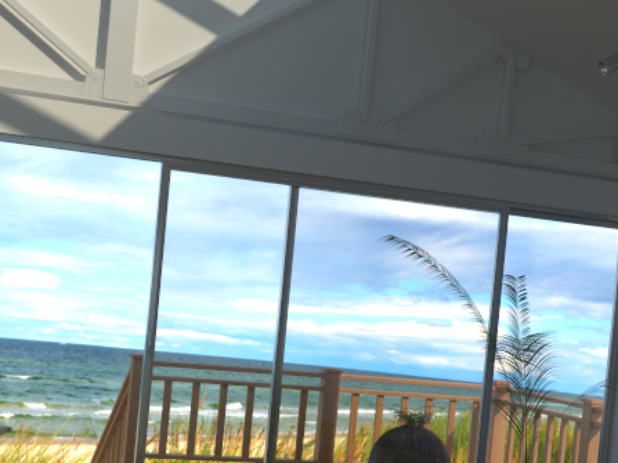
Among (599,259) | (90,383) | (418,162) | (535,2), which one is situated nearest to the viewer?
(535,2)

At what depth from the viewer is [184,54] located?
6.76 metres

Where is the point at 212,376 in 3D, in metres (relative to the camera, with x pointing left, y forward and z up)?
(0.53, 6.72, -0.79)

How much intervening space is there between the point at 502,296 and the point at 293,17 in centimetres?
203

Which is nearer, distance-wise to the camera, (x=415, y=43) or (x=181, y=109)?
(x=181, y=109)

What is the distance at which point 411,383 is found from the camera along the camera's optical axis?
7058mm

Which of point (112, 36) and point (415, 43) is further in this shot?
point (415, 43)

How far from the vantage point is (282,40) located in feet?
22.7

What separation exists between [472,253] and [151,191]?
659cm

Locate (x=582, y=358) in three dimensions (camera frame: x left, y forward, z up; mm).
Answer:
(-1691, 7446, -782)

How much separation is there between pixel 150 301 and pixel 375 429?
1.48 m

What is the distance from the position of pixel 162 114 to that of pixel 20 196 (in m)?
6.58

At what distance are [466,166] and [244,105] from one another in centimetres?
133

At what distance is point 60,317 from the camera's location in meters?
13.0

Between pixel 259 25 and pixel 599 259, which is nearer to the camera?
pixel 259 25

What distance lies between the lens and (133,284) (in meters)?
13.1

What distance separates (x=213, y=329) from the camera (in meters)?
6.73

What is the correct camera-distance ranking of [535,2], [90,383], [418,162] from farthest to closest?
[90,383]
[418,162]
[535,2]

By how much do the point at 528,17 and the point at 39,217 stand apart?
7421mm

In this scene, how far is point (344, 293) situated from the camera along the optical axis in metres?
6.95

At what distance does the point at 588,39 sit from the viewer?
21.9 feet

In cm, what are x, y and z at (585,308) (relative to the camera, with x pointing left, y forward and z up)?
(-171, 746, -47)

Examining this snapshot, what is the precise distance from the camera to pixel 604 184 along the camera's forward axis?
738 centimetres
